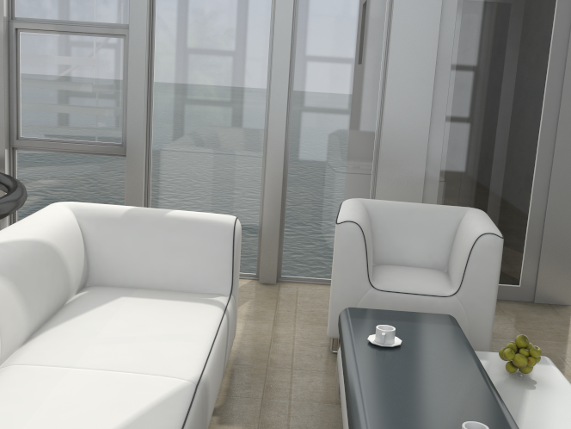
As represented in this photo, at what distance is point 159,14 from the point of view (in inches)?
193

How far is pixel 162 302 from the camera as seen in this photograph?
10.8 ft

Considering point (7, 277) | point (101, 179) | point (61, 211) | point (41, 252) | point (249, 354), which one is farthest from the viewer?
point (101, 179)

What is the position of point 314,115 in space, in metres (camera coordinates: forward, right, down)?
(4.99, 0.19, -0.65)

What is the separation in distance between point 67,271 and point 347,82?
242 centimetres

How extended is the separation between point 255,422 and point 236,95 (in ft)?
8.19

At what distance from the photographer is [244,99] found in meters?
4.98

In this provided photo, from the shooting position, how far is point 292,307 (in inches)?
182

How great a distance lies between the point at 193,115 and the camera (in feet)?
16.5

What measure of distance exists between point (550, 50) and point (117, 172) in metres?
2.89

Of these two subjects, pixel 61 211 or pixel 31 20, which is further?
pixel 31 20

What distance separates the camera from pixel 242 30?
4904mm

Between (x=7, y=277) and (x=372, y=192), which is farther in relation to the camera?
(x=372, y=192)

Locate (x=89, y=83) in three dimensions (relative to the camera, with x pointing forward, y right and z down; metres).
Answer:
(5.00, -1.28, -0.85)

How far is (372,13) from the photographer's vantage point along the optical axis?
486 centimetres

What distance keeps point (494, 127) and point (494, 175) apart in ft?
1.00

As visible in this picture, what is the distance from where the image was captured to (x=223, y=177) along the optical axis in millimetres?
5086

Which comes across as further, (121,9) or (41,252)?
(121,9)

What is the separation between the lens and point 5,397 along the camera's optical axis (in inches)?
90.6

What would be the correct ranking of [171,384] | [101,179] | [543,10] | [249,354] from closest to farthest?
[171,384], [249,354], [543,10], [101,179]

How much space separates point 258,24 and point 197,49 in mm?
425

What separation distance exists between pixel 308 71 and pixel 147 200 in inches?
53.9

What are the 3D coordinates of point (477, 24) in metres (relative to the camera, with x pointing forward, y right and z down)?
(4.77, 1.19, -1.18)
